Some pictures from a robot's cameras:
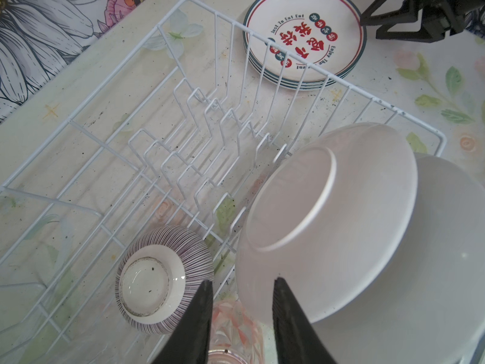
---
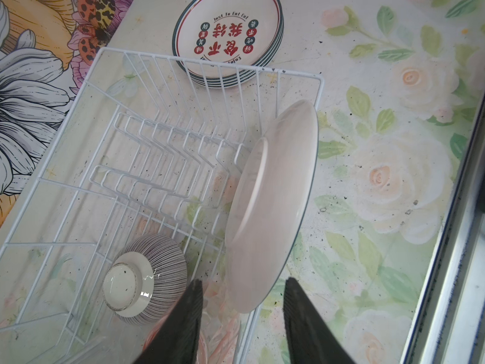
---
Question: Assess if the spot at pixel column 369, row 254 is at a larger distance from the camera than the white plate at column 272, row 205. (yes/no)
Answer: yes

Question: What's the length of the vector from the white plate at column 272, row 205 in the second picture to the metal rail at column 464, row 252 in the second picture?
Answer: I get 27.1 centimetres.

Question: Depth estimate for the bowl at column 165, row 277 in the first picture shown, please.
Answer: It's roughly 20.7 centimetres from the lens.

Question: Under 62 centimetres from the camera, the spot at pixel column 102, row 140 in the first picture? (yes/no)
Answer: yes

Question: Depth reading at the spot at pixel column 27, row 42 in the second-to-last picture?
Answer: Roughly 33.5 centimetres from the viewpoint.

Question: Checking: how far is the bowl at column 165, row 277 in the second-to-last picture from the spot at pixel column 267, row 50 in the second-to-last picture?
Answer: Around 27.2 centimetres, point to point.

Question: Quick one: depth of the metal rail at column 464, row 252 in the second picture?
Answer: Its depth is about 24.2 centimetres.

